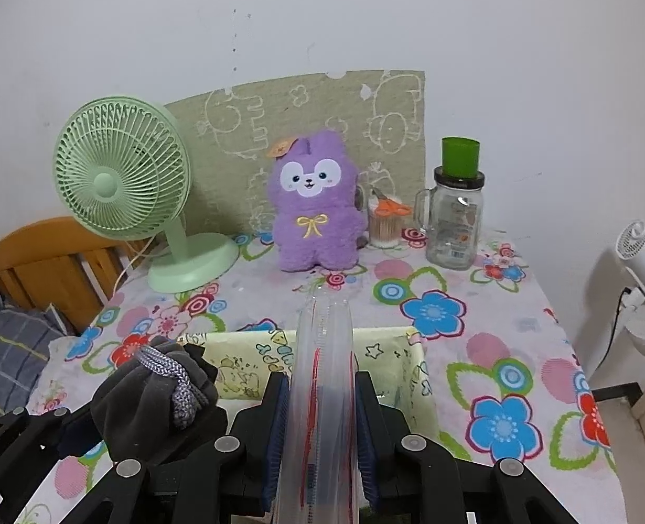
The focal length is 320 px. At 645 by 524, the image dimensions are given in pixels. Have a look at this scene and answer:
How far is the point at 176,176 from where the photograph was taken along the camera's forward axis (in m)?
0.369

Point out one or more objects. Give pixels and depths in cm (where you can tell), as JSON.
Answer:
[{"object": "table", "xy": [356, 298]}, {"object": "box", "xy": [248, 356], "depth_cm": 24.5}]

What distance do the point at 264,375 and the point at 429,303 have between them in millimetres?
235

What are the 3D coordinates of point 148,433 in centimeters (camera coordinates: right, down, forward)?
(-6.6, 6.2, 9.6)

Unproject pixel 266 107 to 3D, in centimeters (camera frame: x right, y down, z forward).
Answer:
(-9.2, -26.2, 49.3)

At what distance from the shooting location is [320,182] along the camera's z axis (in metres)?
0.459

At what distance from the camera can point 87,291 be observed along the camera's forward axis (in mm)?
738

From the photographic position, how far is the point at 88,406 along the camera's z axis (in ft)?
0.332

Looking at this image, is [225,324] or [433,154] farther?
[433,154]

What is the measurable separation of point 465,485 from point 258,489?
52mm

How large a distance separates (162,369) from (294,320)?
29.0 centimetres

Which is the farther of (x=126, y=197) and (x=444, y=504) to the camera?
(x=126, y=197)

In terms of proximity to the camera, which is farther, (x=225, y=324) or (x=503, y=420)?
(x=225, y=324)

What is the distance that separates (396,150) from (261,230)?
0.291m

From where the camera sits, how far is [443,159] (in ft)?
1.297

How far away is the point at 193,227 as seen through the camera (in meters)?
0.628

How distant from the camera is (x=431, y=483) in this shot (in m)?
0.058

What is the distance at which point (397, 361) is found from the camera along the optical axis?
0.785ft
